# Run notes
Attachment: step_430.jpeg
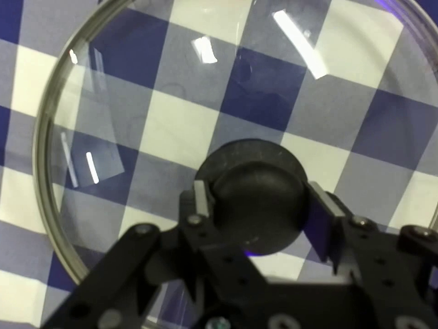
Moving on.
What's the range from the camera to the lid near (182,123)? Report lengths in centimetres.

21.2 cm

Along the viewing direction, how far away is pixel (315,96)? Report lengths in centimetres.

21.0 cm

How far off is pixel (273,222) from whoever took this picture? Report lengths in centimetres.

15.5 cm

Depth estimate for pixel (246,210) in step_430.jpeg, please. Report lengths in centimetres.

15.4 cm

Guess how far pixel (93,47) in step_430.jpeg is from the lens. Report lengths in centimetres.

19.7 cm

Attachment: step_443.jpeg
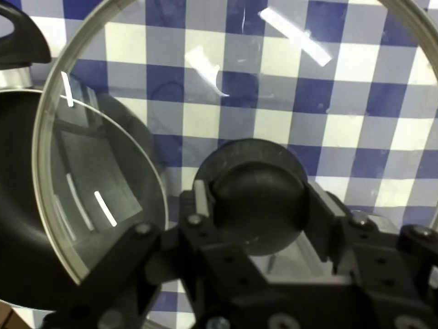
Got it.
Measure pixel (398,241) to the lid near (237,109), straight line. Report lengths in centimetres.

29.3 cm

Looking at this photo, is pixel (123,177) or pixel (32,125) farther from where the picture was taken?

pixel (32,125)

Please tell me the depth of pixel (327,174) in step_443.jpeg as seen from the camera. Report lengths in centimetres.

44.0 cm

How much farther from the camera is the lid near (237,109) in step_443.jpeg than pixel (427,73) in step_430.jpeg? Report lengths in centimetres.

19.3 cm

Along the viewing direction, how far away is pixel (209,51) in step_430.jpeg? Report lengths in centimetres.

20.0 cm

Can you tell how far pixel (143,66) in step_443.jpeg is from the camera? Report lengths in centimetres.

37.4 cm

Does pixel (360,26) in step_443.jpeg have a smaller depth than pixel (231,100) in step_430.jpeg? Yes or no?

no

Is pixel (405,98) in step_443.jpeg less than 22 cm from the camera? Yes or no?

no

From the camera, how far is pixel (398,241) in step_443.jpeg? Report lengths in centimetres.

12.6 cm

